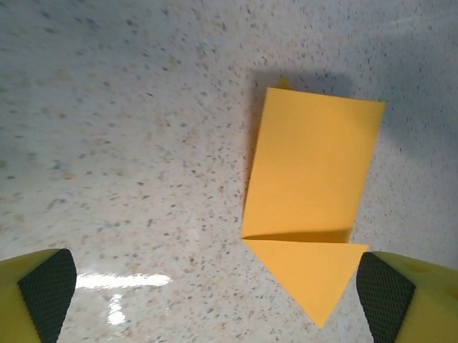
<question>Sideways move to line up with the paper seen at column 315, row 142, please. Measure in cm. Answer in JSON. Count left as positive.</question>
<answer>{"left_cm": -6.7}</answer>
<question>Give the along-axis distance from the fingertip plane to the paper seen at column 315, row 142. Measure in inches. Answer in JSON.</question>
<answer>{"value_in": 4.7}</answer>
